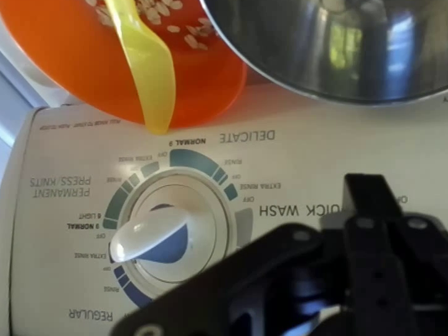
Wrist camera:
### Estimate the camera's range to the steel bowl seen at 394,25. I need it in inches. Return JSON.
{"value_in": 7.0}

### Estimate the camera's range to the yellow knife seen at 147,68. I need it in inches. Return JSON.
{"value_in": 8.5}

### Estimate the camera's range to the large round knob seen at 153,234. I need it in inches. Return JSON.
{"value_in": 8.5}

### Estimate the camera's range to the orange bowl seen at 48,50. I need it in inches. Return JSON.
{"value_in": 9.3}

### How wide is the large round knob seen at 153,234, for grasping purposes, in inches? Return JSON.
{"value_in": 0.7}

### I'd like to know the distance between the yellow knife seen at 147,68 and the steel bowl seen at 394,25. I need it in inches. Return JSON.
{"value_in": 4.5}

